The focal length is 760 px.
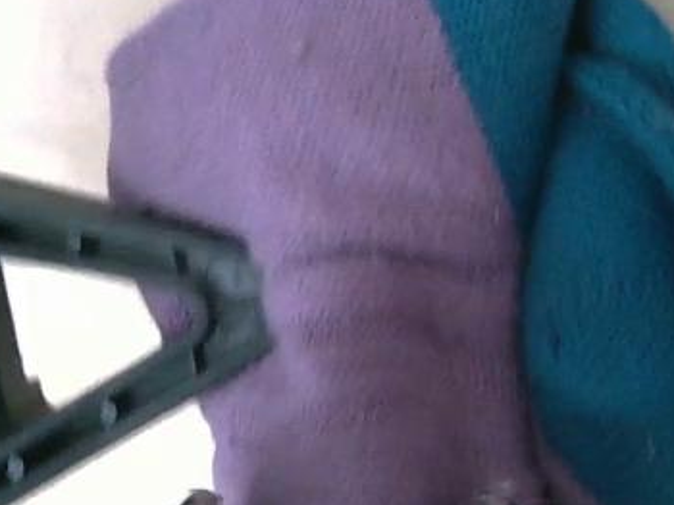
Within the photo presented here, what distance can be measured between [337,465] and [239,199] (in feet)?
0.12

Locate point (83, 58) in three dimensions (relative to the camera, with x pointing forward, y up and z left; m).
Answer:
(0.252, 0.064, 0.084)

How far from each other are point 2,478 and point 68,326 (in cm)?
15.5

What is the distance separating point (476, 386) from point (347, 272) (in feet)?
0.07

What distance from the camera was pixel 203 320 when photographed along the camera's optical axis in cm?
10.7

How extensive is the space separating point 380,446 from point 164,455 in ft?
0.43

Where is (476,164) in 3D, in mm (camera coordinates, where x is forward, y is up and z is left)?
(96, 11, -18)

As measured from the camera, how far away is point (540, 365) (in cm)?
9.8

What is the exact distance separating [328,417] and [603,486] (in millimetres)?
37

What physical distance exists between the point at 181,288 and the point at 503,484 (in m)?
0.05

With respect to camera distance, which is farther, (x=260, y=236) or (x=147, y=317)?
(x=147, y=317)

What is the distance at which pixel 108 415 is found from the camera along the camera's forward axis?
0.11 meters

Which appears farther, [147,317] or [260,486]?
[147,317]

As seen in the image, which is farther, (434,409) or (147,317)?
(147,317)

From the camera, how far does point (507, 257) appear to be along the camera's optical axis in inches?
3.91

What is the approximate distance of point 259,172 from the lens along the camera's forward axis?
0.10m

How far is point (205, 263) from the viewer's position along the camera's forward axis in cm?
10.7

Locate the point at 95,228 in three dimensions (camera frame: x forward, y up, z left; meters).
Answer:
(0.105, 0.003, 0.033)

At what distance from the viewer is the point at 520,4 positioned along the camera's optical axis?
9.2 cm

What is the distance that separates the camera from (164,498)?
8.19 inches

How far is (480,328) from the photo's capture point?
9.9cm
